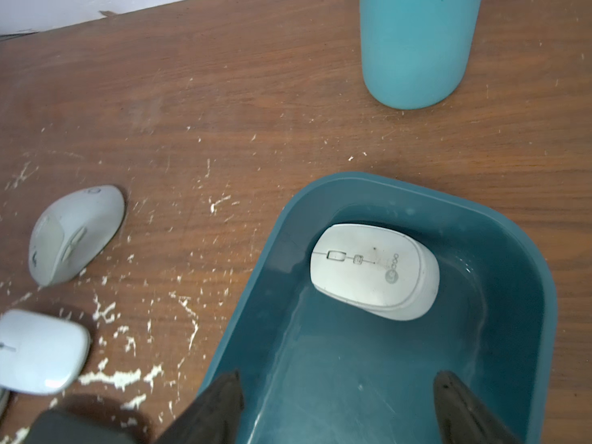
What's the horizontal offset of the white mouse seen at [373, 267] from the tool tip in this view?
right: 2.7 cm

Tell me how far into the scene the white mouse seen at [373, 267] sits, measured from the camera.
19.1 cm

